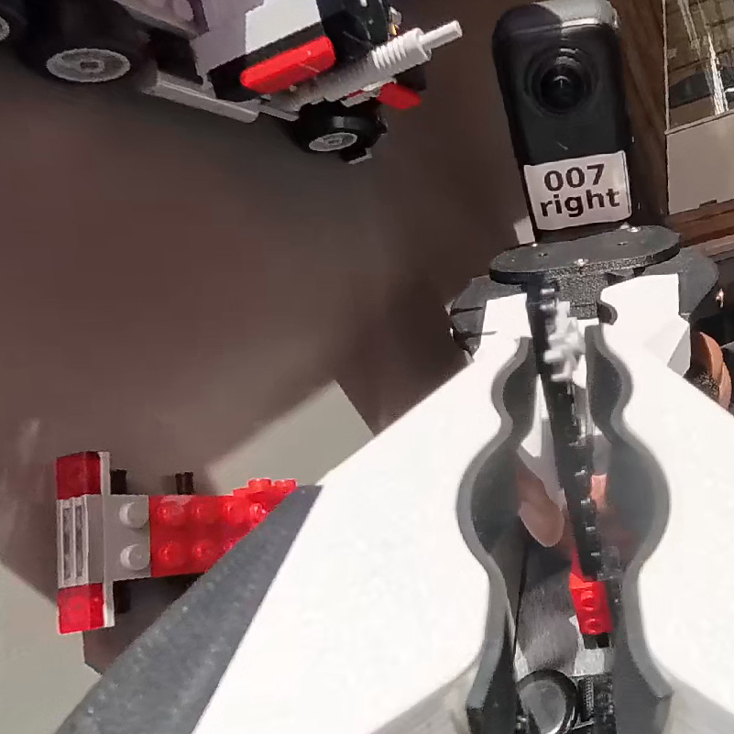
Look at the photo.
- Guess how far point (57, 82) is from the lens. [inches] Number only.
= 7.2
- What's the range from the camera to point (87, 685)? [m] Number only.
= 0.154
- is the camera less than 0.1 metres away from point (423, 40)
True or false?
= False
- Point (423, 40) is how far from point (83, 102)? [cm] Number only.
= 7.5
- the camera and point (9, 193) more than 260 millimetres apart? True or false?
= False
